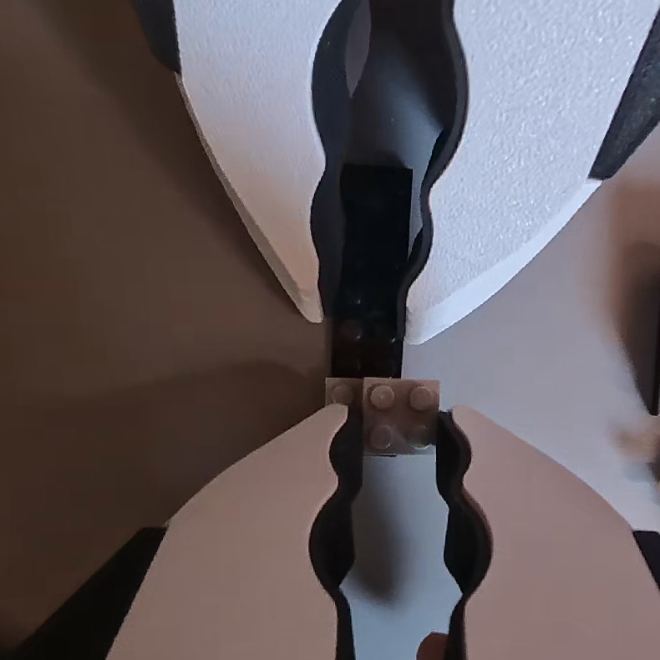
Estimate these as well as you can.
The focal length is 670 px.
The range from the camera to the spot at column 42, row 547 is 6 inches.
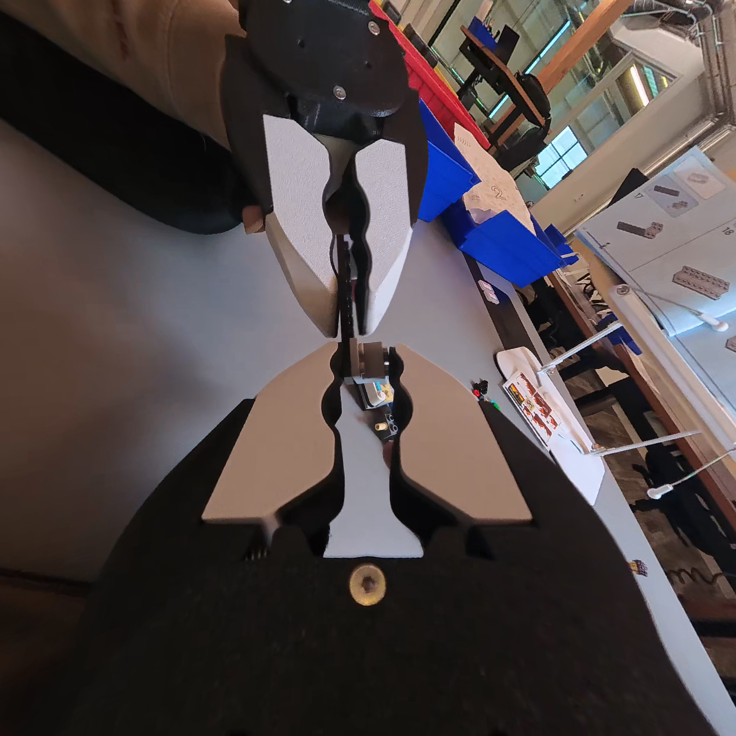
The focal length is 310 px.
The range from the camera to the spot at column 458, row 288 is 19 inches.
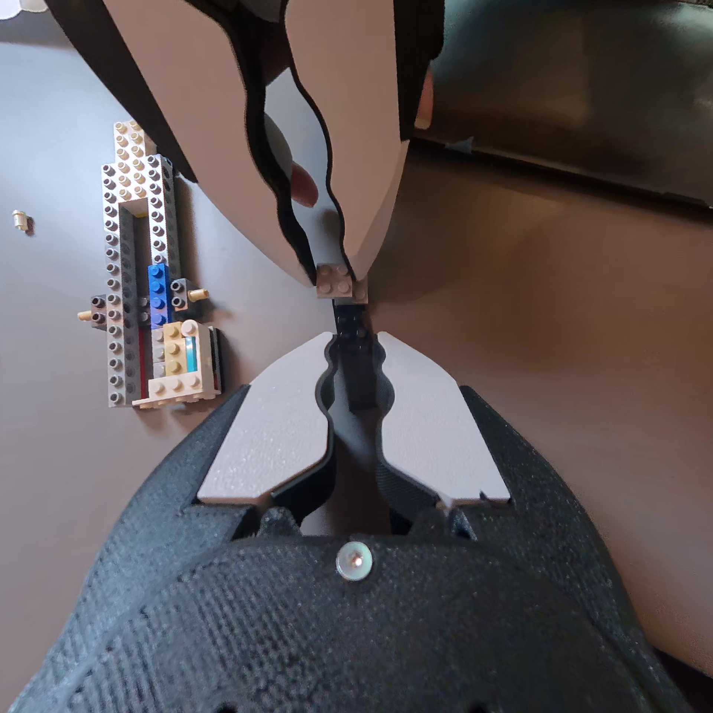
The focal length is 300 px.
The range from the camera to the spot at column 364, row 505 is 5 inches.
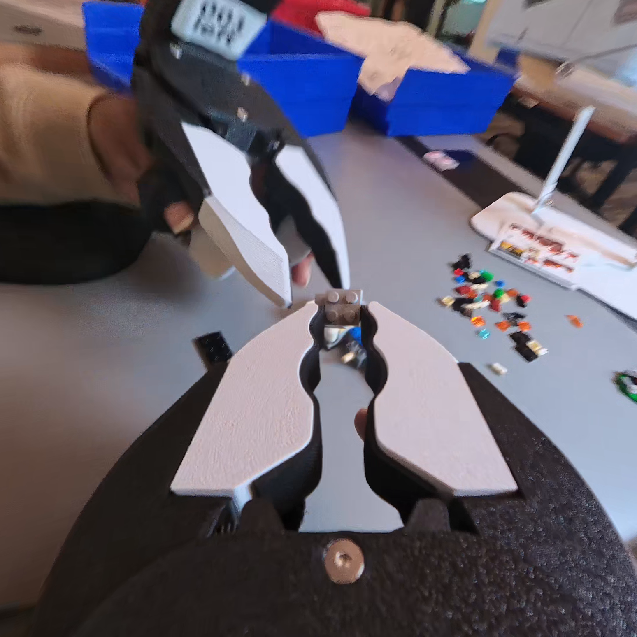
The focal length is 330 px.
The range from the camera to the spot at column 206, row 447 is 3 inches.
